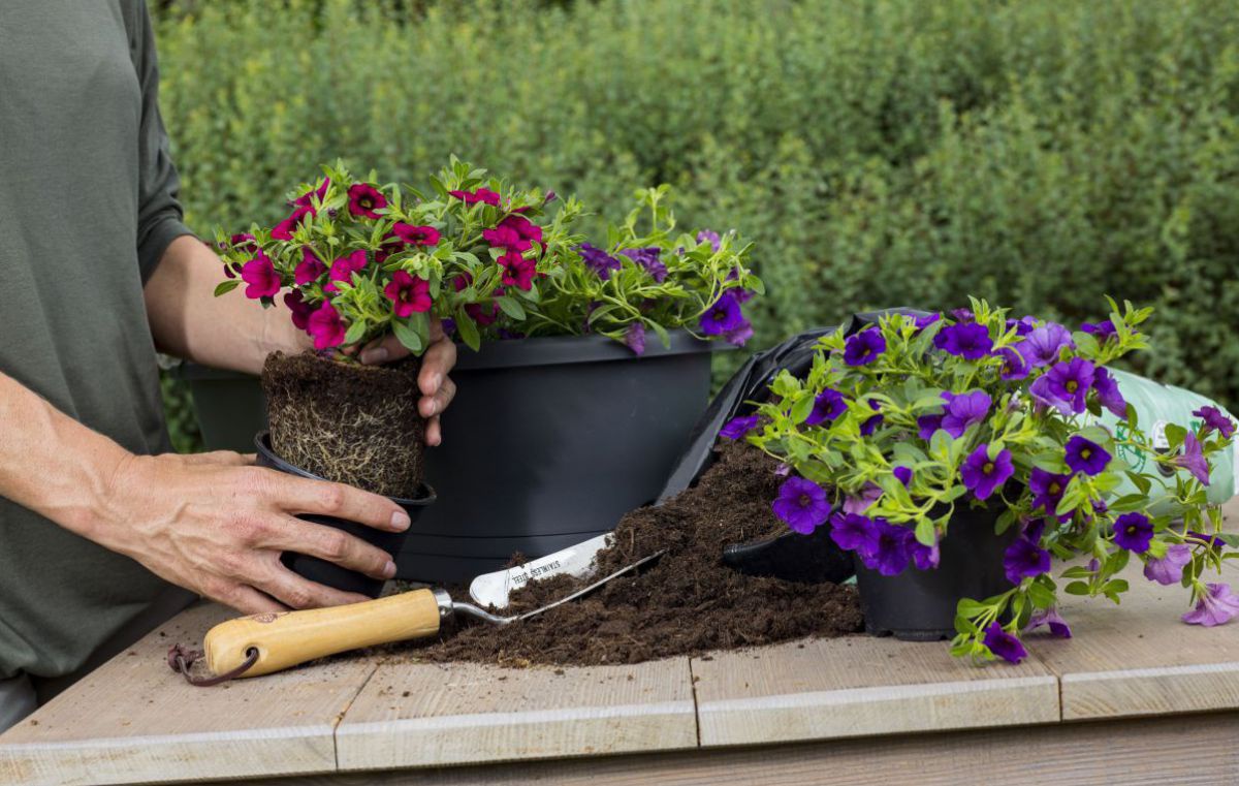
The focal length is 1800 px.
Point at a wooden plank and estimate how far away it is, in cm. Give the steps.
Location: (514, 713)
Edge pixels: (339, 728), (693, 705)
Size in pixels = sqrt((693 - 339)**2 + (728 - 705)**2) = 355 px
Actual size ~ 18.7 cm
Depth = focal length * actual size / size in pixels = 1800 * 18.7 / 355 = 94.8 cm
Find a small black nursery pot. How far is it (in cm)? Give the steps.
Location: (347, 526)
Edge pixels: (254, 446), (382, 580)
Size in pixels = sqrt((382 - 254)**2 + (580 - 446)**2) = 185 px
Actual size ~ 11.3 cm
Depth = focal length * actual size / size in pixels = 1800 * 11.3 / 185 = 109.9 cm
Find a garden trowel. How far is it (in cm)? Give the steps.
Location: (380, 618)
Edge pixels: (172, 666), (659, 555)
Size in pixels = sqrt((659 - 172)**2 + (666 - 555)**2) = 499 px
Actual size ~ 29.2 cm
Depth = focal length * actual size / size in pixels = 1800 * 29.2 / 499 = 105.3 cm
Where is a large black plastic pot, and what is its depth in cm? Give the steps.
Location: (552, 447)
Edge pixels: (396, 564), (708, 344)
Size in pixels = sqrt((708 - 396)**2 + (564 - 344)**2) = 382 px
Actual size ~ 25.6 cm
Depth = focal length * actual size / size in pixels = 1800 * 25.6 / 382 = 120.6 cm
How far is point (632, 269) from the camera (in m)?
1.199
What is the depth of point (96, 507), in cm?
108.1
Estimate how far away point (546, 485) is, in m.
1.204
